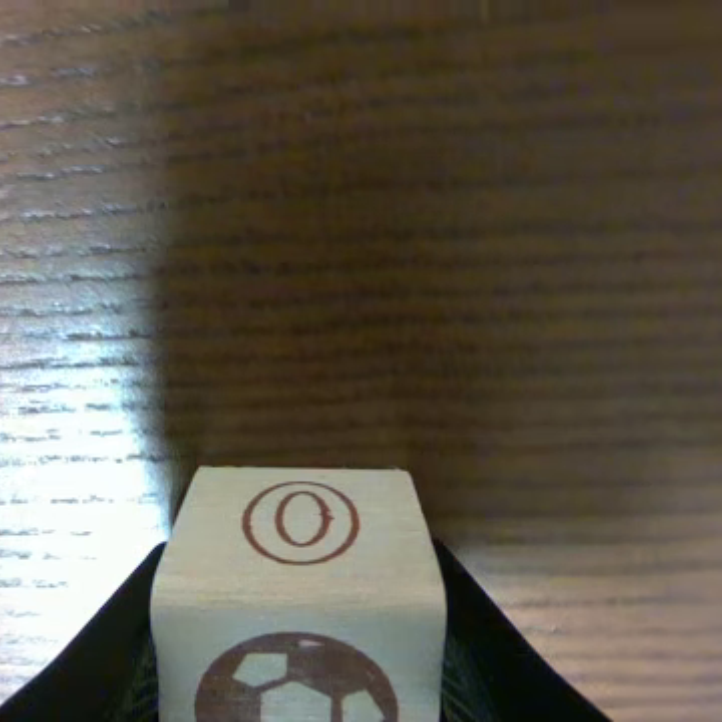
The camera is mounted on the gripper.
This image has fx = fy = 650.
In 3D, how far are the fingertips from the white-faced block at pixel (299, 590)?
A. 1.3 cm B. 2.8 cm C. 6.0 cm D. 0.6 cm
B
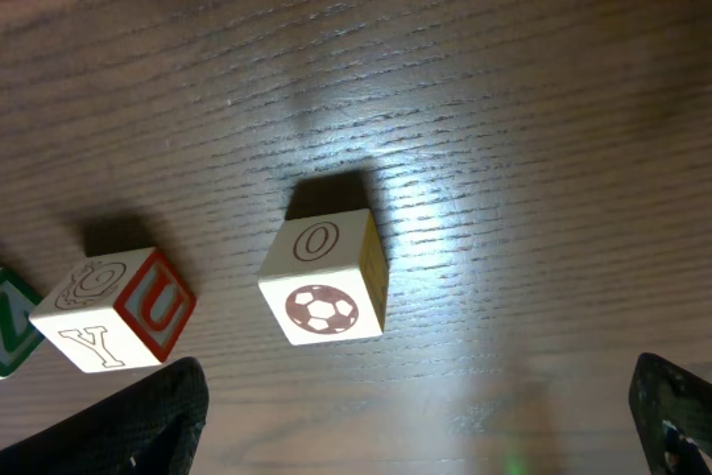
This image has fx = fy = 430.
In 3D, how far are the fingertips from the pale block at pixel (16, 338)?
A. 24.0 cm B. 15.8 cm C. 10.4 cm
B
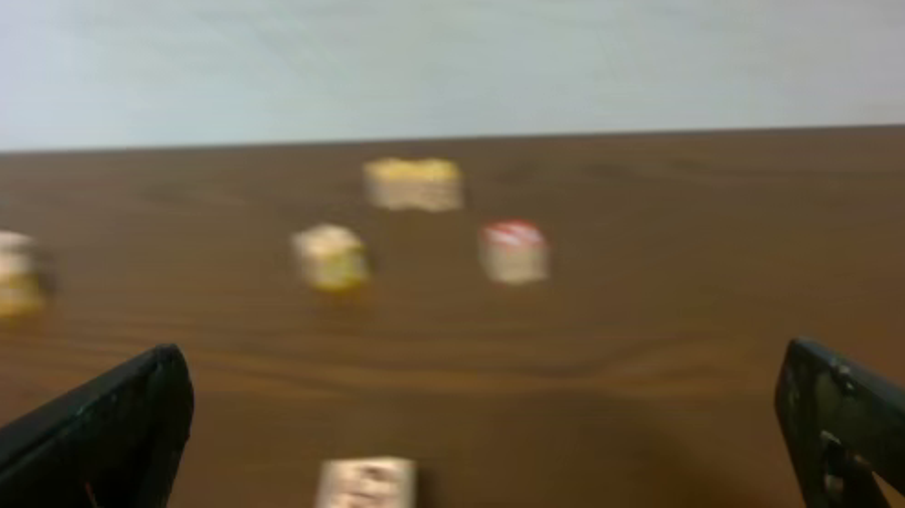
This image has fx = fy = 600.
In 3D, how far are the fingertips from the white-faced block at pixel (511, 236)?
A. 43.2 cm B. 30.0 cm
B
